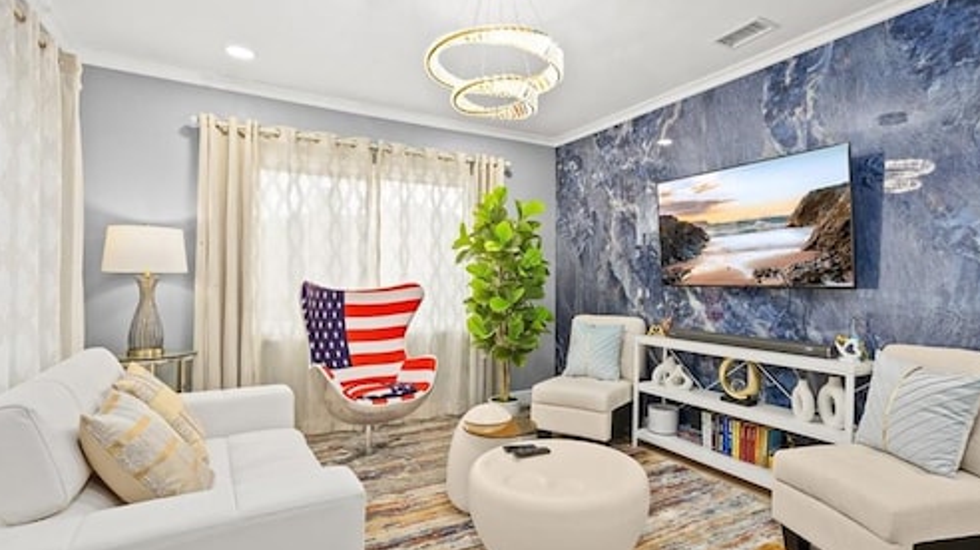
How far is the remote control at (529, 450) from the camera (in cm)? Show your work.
Edge pixels: (505, 452), (548, 447)
Physical span parallel to the image plane ≈ 19.5 cm
Apparent span = √((548 - 505)² + (452 - 447)²) = 43 px
Focal length ≈ 500 px
Distance from the camera = focal length × physical span / apparent span = 500 × 19.5 / 43 = 226.7 cm
